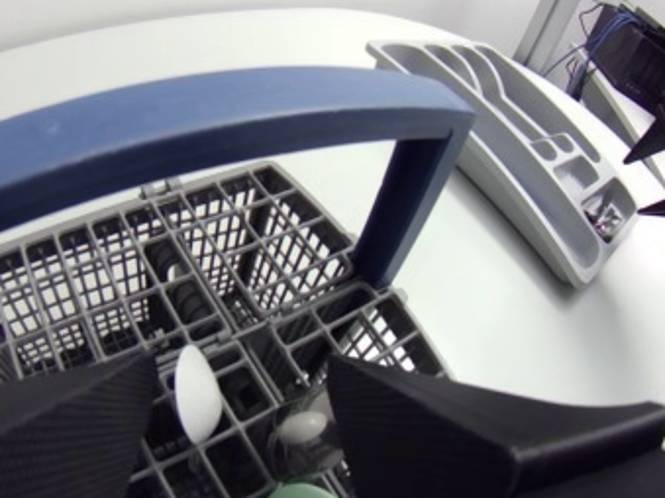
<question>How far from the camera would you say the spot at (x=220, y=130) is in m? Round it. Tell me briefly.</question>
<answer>Roughly 0.06 m from the viewpoint.</answer>
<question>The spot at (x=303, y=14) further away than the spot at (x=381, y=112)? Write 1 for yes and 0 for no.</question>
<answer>1</answer>
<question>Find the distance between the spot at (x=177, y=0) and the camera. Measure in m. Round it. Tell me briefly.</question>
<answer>0.54 m, roughly.</answer>
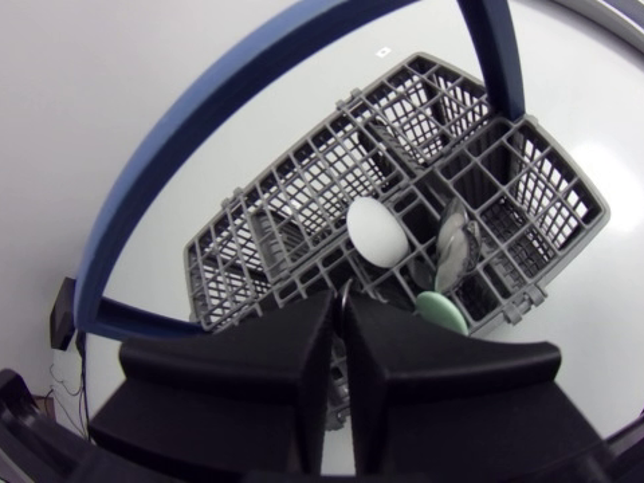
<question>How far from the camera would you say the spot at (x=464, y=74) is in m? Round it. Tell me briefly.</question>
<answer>Roughly 0.14 m from the viewpoint.</answer>
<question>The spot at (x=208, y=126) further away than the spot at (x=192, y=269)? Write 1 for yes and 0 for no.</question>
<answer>0</answer>
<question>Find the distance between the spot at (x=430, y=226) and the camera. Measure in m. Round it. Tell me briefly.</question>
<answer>0.14 m, roughly.</answer>
